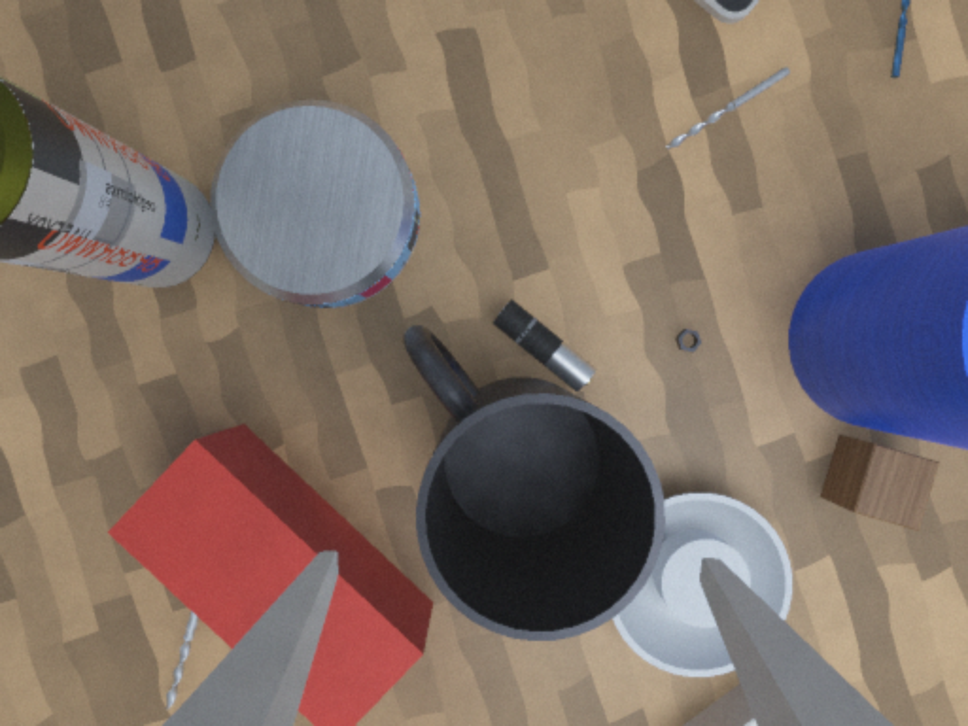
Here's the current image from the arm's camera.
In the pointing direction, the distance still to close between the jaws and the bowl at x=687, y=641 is 0.097m.
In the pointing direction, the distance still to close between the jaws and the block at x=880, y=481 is 0.101m.
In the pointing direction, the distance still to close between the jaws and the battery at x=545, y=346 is 0.132m.
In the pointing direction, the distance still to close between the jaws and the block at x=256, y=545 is 0.071m.
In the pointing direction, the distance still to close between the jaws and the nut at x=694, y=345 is 0.143m.
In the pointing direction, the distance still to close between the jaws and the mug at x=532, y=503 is 0.120m.
